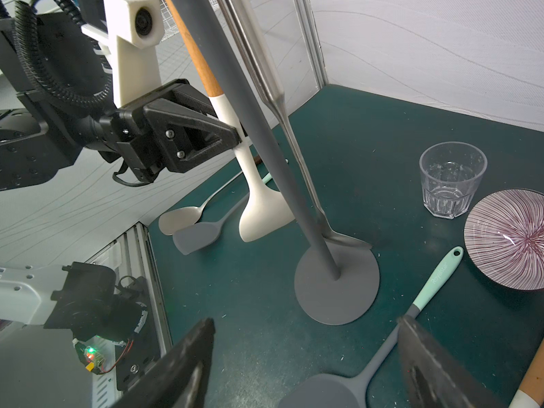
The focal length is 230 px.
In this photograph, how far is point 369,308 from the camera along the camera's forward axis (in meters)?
0.322

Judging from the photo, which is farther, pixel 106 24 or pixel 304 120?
pixel 304 120

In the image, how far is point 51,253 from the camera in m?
0.666

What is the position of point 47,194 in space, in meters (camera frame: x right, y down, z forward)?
(-0.509, -0.021, 0.605)

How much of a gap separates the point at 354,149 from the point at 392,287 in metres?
0.329

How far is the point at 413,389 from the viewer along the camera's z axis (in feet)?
0.255

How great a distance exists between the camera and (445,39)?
426 millimetres

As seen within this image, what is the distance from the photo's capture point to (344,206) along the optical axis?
17.90 inches

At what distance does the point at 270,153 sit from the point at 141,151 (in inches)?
4.99

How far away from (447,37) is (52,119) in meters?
0.639

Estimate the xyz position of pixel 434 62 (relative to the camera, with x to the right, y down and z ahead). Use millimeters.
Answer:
(366, -300, 470)

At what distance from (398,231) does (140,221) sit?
692mm

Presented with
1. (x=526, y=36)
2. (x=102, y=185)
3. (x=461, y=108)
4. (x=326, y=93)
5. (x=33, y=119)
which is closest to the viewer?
(x=33, y=119)

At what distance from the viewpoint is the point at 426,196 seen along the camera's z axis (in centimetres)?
34.9

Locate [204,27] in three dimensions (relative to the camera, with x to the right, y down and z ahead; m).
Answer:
(-0.038, -0.096, 0.138)

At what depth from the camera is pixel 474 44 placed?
394 millimetres

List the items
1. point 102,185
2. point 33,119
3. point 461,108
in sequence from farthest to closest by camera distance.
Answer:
point 102,185 → point 461,108 → point 33,119

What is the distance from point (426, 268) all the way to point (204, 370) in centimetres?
34.5

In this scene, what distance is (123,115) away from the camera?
0.225m

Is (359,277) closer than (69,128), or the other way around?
(69,128)

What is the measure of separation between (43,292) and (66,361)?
24.3 cm

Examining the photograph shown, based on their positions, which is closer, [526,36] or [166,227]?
[526,36]

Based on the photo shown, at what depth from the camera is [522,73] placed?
0.358 meters
